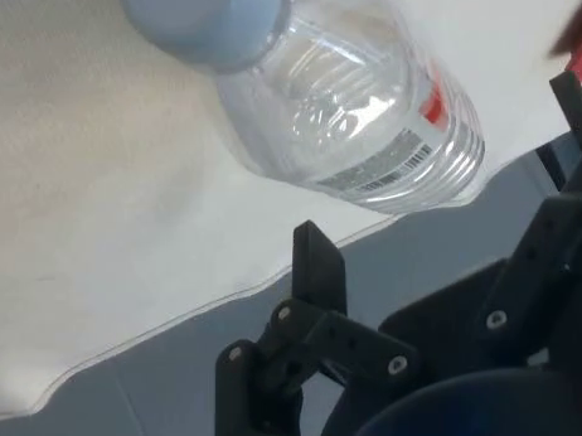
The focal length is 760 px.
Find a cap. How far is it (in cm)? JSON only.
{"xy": [216, 19], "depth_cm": 15.7}
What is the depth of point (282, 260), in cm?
62.2
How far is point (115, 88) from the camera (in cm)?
25.4
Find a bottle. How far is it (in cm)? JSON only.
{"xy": [342, 111], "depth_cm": 20.4}
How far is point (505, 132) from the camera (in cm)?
58.1
